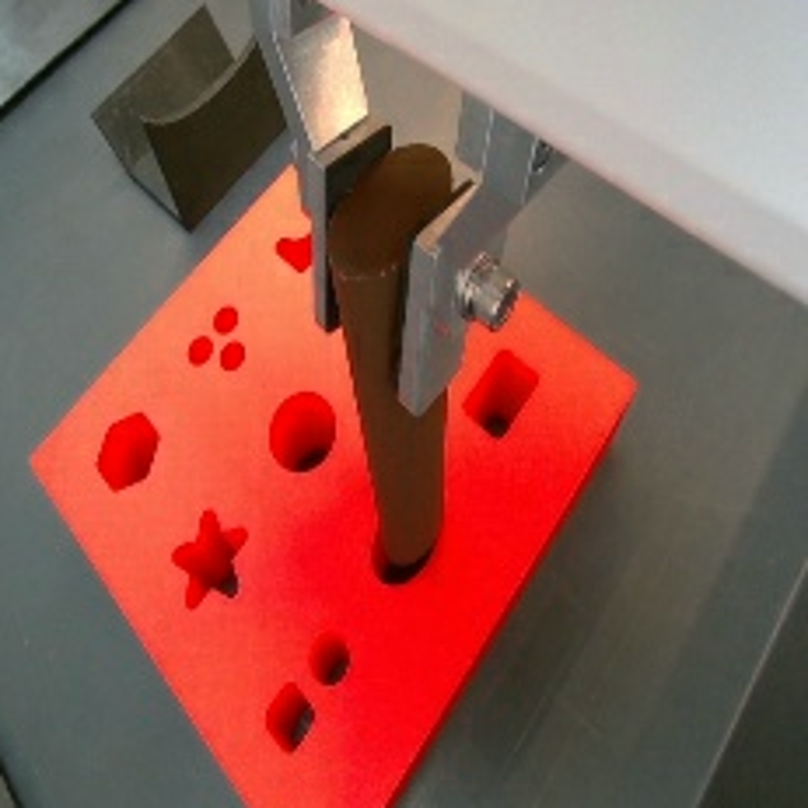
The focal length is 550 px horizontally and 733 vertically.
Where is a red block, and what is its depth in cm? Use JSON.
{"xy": [250, 582], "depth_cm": 25.7}
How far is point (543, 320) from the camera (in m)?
0.285
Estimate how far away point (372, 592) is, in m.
0.248
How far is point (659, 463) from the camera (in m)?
0.301
